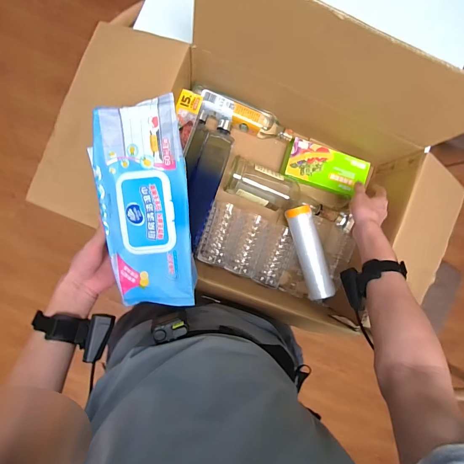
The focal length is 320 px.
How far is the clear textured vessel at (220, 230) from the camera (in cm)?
71.7
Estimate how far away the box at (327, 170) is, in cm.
75.2
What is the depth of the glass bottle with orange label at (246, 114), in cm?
72.0
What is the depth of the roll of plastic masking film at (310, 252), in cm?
67.9
